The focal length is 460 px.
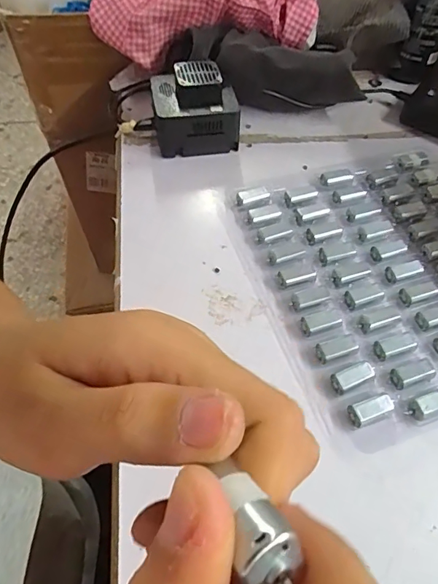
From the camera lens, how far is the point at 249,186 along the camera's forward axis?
1.391 ft

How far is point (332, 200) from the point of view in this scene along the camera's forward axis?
1.354ft

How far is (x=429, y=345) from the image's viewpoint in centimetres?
32.3

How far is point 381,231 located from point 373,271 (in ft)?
0.142

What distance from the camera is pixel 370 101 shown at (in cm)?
52.1

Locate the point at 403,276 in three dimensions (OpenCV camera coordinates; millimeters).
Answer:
(150, -11, 356)

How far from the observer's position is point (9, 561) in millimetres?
279

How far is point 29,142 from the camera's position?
1.601 meters

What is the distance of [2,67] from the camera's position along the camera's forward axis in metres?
1.856

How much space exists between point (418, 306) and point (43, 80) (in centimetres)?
48.3

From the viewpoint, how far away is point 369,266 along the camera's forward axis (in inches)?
14.47

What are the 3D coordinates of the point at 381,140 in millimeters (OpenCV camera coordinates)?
(172, -156, 470)

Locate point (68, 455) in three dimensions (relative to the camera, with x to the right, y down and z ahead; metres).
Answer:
(-0.035, 0.039, 0.110)

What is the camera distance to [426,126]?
0.482m

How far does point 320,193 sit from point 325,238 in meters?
0.055

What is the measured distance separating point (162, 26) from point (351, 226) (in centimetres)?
28.9

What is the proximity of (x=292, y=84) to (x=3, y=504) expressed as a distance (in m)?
0.436
